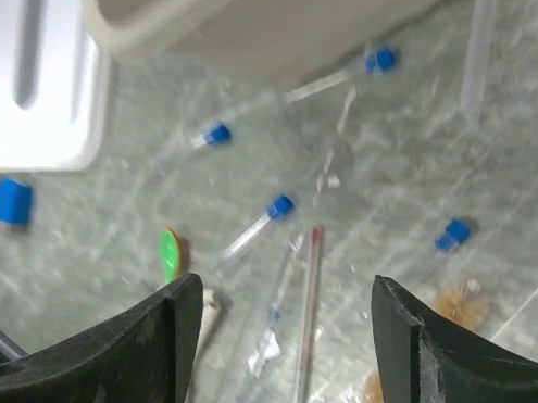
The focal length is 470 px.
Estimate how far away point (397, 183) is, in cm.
30.2
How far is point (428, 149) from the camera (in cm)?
29.4
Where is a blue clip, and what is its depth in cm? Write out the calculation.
Location: (457, 231)
Endpoints: (443, 251), (464, 222)
Apparent size = √((464 − 443)² + (251 − 222)²) = 36 px
Physical size ≈ 2.1 cm
Depth = focal length × physical size / apparent size = 470 × 2.1 / 36 = 27.4 cm
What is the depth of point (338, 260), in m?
0.316
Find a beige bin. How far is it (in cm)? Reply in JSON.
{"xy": [265, 24], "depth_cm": 24.1}
